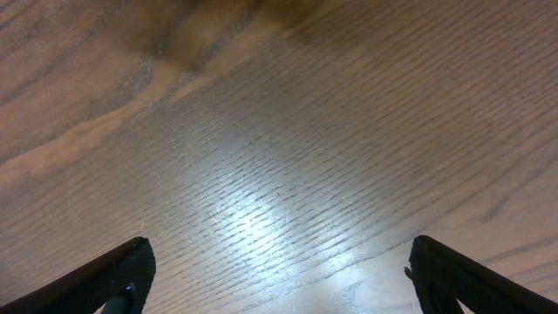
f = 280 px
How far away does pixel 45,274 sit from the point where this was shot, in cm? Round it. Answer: 20 centimetres.
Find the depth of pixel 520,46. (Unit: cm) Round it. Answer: 16 centimetres.
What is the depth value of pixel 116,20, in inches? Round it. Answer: 6 inches.
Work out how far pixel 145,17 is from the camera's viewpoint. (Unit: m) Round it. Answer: 0.15 metres.
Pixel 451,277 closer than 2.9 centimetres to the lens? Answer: No.
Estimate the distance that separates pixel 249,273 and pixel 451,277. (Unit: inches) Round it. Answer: 6 inches.
